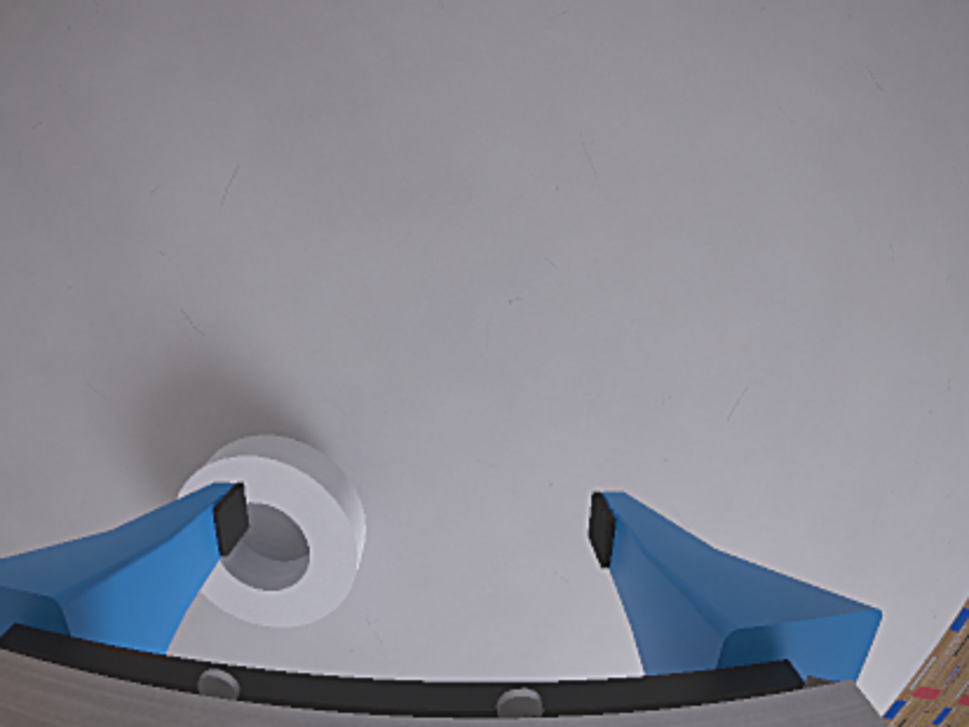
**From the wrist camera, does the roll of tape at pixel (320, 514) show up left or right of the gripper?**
left

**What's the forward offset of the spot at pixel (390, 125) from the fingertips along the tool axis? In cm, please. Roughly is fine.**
5

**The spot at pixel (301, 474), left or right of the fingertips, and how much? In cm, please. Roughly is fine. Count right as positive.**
-4

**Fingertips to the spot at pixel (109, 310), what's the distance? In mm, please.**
125

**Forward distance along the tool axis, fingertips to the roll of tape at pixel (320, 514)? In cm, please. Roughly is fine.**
3

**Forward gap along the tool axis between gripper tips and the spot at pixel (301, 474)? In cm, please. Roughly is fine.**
3

